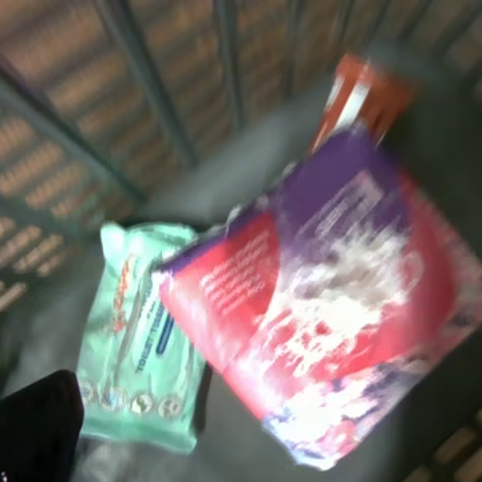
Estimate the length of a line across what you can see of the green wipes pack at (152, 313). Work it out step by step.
Physical size ≈ 12.1 cm
Endpoints: (130, 440), (169, 224)
Apparent size = sqrt((169 - 130)^2 + (440 - 224)^2) = 219 px
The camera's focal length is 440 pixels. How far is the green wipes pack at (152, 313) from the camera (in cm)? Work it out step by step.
Depth = focal length * physical size / apparent size = 440 * 12.1 / 219 = 24.3 cm
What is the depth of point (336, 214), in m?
0.20
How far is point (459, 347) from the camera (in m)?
0.29
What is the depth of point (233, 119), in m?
0.24
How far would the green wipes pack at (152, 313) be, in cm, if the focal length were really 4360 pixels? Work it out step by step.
Depth = focal length * physical size / apparent size = 4360 * 12.1 / 219 = 240.9 cm
